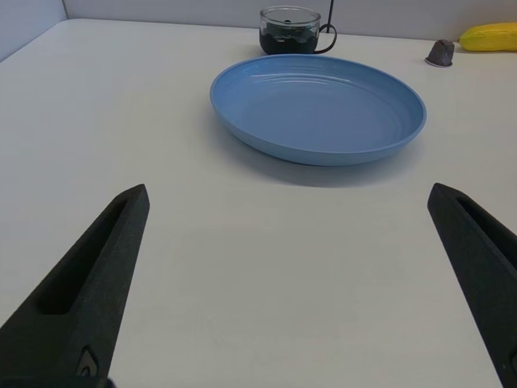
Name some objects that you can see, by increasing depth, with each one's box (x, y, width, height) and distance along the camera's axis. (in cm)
1. blue plate: [210, 54, 216, 112], 37.7 cm
2. glass cup: [259, 6, 78, 49], 44.5 cm

